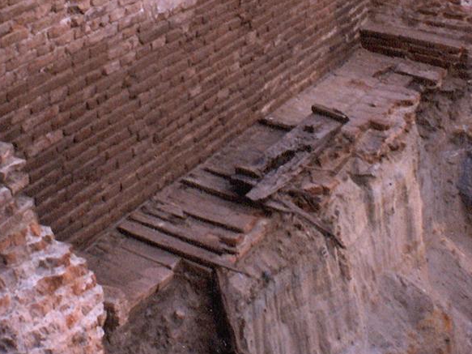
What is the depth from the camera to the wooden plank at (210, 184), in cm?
573.0
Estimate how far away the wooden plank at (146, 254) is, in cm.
514.1
